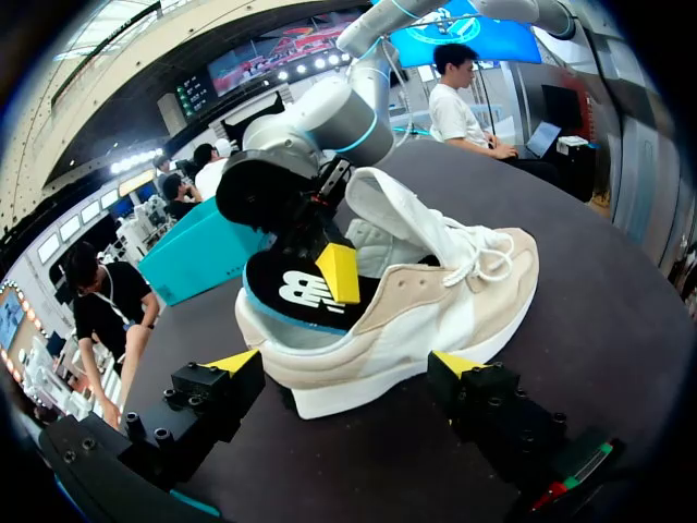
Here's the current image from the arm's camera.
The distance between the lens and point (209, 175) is 4.6ft.
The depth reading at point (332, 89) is 0.7ft.
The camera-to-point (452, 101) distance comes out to 2.7ft.
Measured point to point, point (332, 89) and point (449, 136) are 3.2ft apart.
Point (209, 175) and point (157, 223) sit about 13.7ft from each other.
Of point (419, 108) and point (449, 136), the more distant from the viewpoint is point (419, 108).
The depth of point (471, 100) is 8.6ft.
